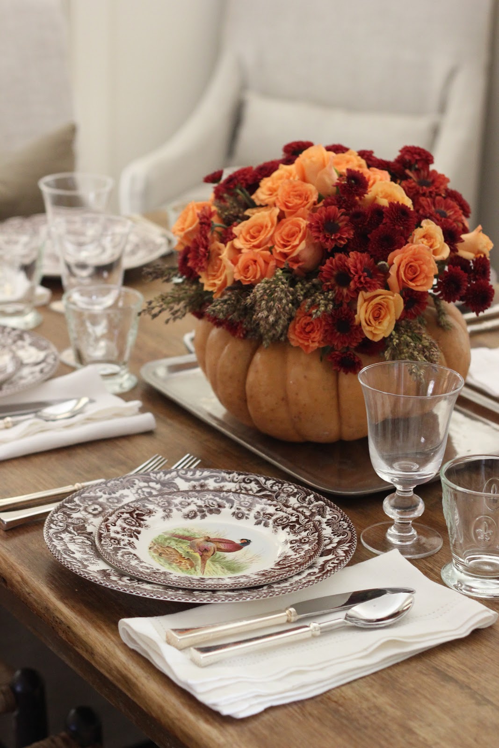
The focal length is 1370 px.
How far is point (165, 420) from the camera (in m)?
1.518
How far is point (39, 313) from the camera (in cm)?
186.6
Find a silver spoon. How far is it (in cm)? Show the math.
Position in the image: (351, 617)
Edge pixels: (192, 660), (412, 601)
Span in the image = sqrt((412 - 192)^2 + (660 - 601)^2) = 228 px
True span: about 18.5 cm
Distance = focal length * true span / span in the image = 1370 * 18.5 / 228 = 111.2 cm
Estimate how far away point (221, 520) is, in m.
1.257
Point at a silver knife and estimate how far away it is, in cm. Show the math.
Position in the image: (280, 616)
Edge pixels: (168, 643), (412, 589)
Span in the image = sqrt((412 - 168)^2 + (643 - 589)^2) = 250 px
True span: about 20.2 cm
Distance = focal length * true span / span in the image = 1370 * 20.2 / 250 = 110.7 cm
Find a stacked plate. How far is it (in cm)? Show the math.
Position in the image: (199, 535)
Edge pixels: (44, 531), (354, 540)
Span in the image = sqrt((354 - 44)^2 + (540 - 531)^2) = 310 px
True span: about 27.5 cm
Distance = focal length * true span / span in the image = 1370 * 27.5 / 310 = 121.5 cm
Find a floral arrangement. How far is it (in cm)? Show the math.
Position in the image: (330, 255)
Edge pixels: (163, 273), (489, 249)
Span in the image = sqrt((489 - 163)^2 + (273 - 249)^2) = 327 px
True span: about 32.6 cm
Distance = focal length * true span / span in the image = 1370 * 32.6 / 327 = 136.6 cm
